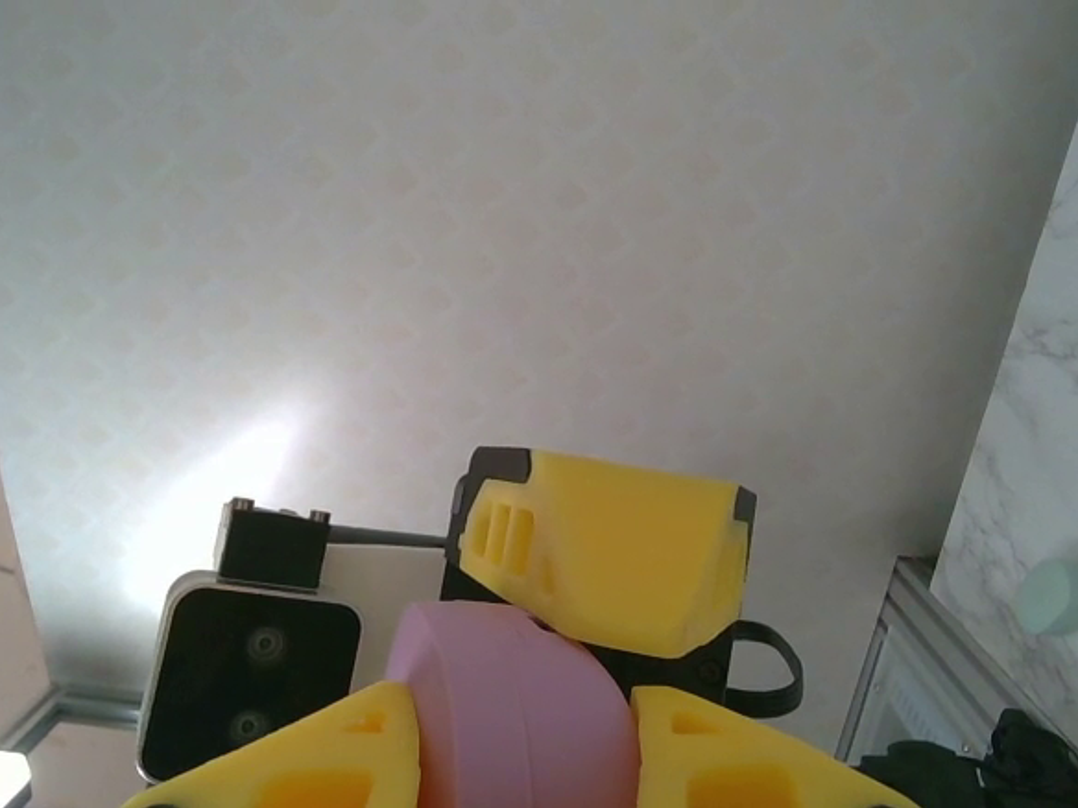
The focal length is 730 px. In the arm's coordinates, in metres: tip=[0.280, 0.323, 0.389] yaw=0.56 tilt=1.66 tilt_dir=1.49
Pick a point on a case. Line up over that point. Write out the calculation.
Case: pixel (510, 738)
Where the gripper would land: (523, 725)
Error right in the image ≈ 0.003 m
Error up in the image ≈ -0.020 m
Image right, in the arm's axes = (cos(yaw), sin(yaw)) = (cos(0.56), sin(0.56)) = (0.847, 0.531)
Image up, in the arm's axes = (-sin(yaw), cos(yaw)) = (-0.531, 0.847)
Move = error right × image right + error up × image up = 0.003 × (0.847, 0.531) + (-0.020) × (-0.531, 0.847) = (0.013, -0.015) m
New position = tip + move = (0.280, 0.323) + (0.013, -0.015) = (0.293, 0.308) m
Distance to move = √(0.013² + (-0.015)²) = 0.01985 m
Lined up to begin with (within 0.02 m)? 0.01985 < 0.02, so yes
